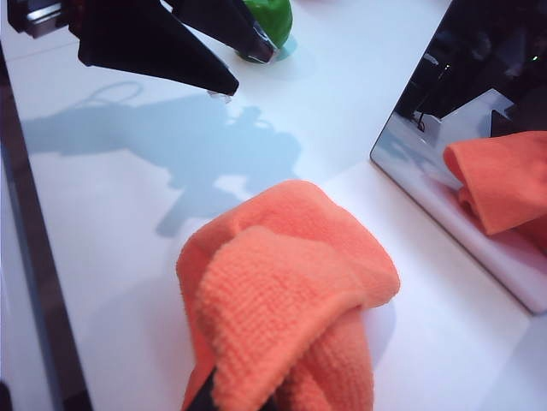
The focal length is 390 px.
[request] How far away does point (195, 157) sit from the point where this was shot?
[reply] I'd say 39.3 centimeters.
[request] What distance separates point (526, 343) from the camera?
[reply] Around 28.2 centimeters.
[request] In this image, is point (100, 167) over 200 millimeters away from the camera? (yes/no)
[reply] Yes
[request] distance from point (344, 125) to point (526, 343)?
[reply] Straight line: 25.5 centimeters.
